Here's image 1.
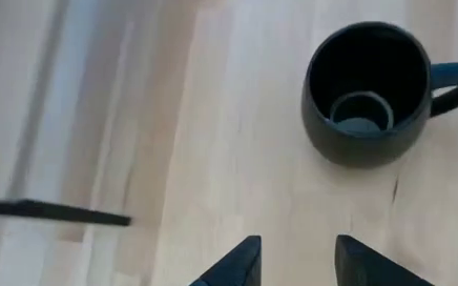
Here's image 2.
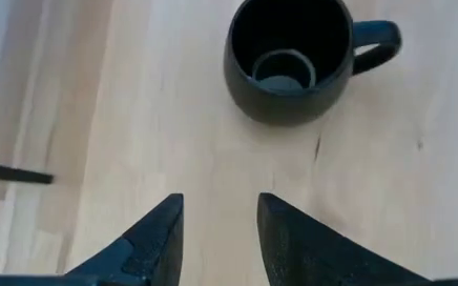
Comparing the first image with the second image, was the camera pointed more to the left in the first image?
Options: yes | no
yes

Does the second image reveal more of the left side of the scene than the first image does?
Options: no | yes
no

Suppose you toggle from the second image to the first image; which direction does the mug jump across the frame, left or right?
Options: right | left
right

